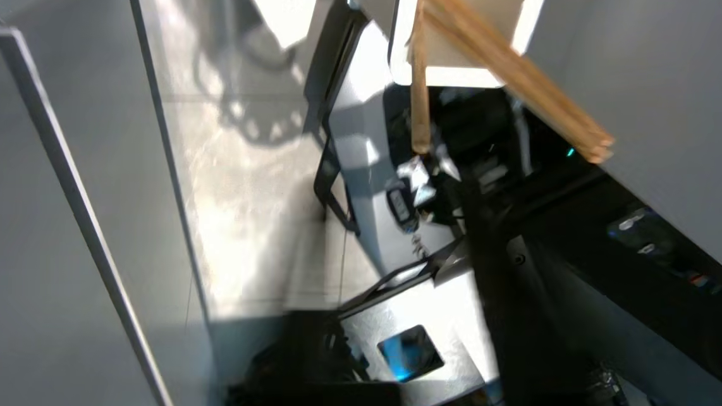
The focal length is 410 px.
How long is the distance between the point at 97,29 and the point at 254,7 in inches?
11.46

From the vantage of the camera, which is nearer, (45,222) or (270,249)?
(45,222)

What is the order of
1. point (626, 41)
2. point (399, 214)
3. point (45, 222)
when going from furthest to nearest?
point (399, 214) → point (45, 222) → point (626, 41)

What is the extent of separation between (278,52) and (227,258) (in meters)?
0.540

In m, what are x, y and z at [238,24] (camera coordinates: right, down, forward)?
(-0.218, -0.315, 0.730)

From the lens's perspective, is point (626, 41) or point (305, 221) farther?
point (305, 221)

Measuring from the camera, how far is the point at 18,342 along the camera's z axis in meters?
0.293

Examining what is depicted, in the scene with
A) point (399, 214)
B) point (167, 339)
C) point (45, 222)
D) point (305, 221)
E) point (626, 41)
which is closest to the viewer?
point (626, 41)

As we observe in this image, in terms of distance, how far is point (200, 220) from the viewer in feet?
3.159

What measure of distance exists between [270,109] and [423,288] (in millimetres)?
567

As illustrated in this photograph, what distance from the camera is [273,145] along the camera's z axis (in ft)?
2.929

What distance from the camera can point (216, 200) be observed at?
0.941 m

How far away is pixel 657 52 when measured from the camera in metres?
0.190

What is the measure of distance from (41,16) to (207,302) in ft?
2.894

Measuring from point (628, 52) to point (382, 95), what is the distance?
16.96 inches

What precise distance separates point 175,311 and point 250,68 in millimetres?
466

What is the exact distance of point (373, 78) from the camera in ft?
1.904

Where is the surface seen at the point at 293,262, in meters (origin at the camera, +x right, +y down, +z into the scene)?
(-0.187, 0.161, 1.124)

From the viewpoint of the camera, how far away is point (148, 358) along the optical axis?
556 millimetres

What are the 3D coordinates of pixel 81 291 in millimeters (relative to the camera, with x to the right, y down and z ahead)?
(-262, 83, 387)

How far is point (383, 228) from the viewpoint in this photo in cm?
75.9

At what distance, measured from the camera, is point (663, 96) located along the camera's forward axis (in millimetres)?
191

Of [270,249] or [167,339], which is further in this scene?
[270,249]
